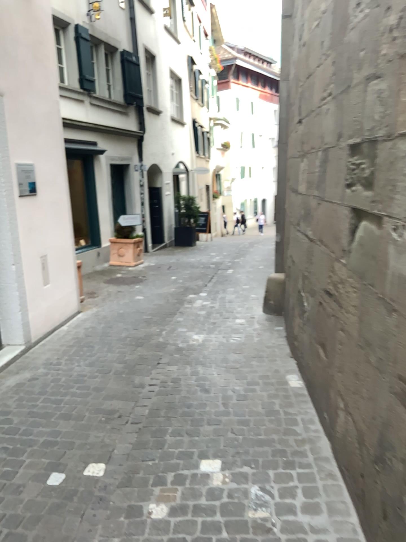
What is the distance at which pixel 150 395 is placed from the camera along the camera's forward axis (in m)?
3.33

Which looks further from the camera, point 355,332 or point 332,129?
point 332,129

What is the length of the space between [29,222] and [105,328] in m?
1.42

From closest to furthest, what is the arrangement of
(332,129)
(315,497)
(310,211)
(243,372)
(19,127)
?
(315,497), (332,129), (310,211), (243,372), (19,127)

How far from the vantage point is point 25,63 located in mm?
4152

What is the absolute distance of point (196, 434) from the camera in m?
2.82

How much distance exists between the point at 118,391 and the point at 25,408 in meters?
0.65

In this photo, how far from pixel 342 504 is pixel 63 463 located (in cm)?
149

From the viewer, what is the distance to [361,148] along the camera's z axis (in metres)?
2.18

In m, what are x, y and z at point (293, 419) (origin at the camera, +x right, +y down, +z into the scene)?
(0.59, 0.99, 2.91)

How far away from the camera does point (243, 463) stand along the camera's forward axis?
247 cm

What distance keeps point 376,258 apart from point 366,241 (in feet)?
0.29

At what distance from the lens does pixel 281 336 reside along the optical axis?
459 cm

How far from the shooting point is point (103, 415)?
3.08 meters

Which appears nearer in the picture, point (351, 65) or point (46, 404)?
point (351, 65)

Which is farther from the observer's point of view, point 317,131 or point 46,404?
point 46,404

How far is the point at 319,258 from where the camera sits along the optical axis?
2.96 meters

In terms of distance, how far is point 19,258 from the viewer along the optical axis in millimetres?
4102

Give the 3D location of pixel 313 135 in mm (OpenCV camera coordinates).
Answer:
(741, -864, 3037)

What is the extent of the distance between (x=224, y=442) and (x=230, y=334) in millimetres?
2046

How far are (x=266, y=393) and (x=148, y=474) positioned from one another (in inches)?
45.2

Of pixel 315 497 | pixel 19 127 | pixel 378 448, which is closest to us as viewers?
pixel 378 448

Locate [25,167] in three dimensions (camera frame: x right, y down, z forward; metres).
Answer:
(-1.63, -0.90, 4.19)
